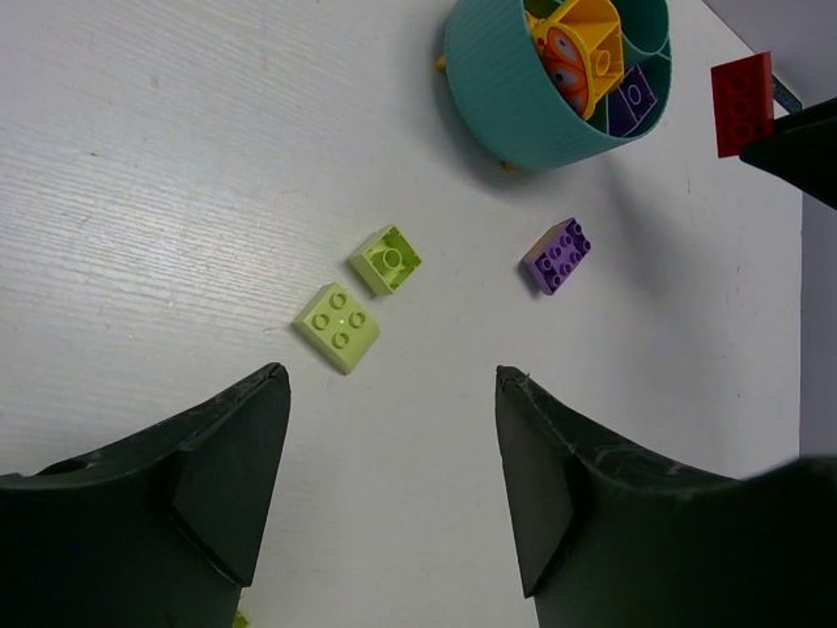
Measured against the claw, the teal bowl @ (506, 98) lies right.
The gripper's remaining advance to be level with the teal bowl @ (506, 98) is 22.4 centimetres.
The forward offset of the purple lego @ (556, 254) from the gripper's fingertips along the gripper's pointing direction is 20.7 centimetres.
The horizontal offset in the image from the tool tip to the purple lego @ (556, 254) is 11.7 centimetres to the right.
